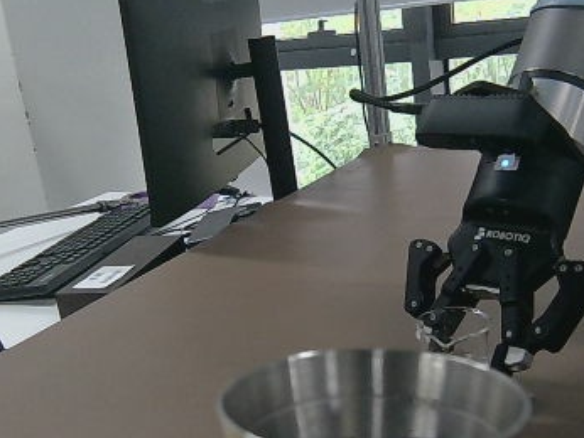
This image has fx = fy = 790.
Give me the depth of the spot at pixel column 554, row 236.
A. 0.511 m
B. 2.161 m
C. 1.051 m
A. 0.511 m
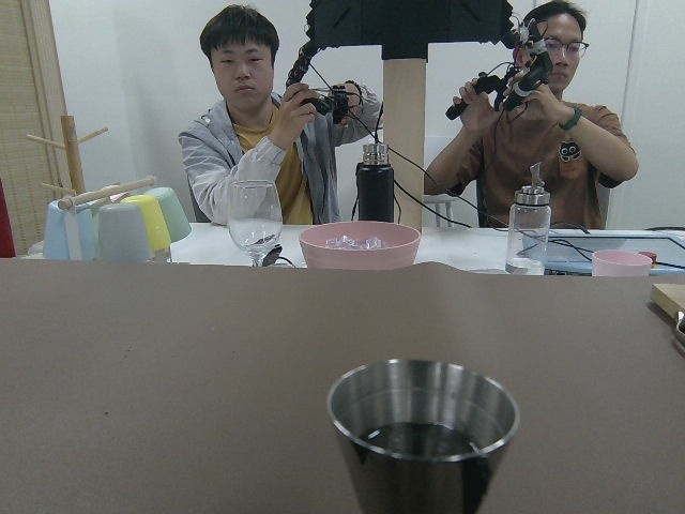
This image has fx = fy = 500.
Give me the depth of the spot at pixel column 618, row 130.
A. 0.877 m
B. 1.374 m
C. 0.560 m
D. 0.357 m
B. 1.374 m
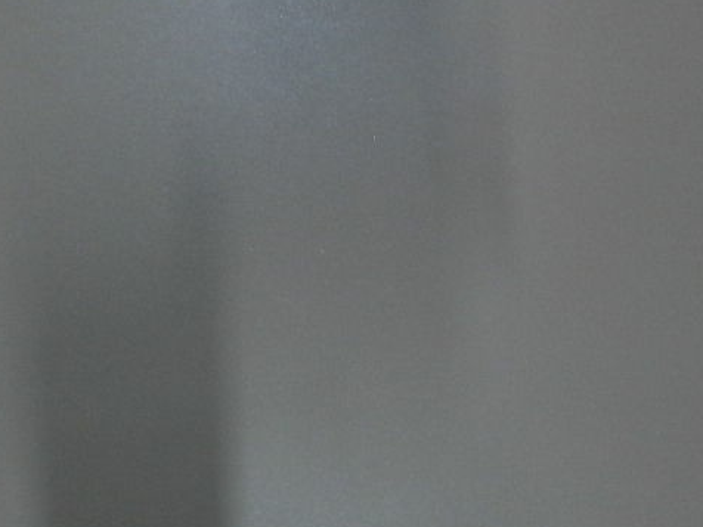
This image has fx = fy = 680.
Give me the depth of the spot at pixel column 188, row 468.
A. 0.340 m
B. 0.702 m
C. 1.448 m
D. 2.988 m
A. 0.340 m
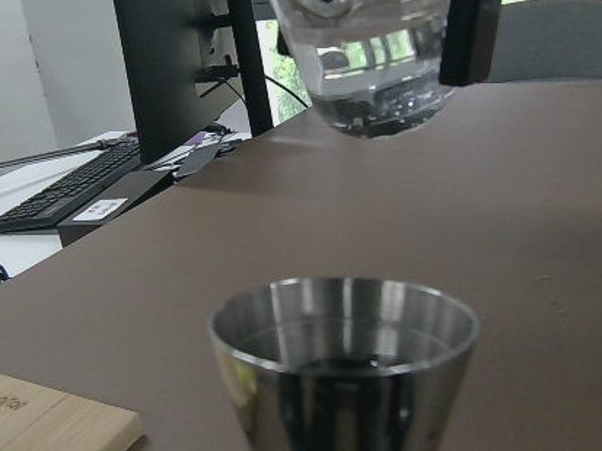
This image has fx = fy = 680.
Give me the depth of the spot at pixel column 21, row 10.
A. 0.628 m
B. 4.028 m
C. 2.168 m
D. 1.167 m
C. 2.168 m
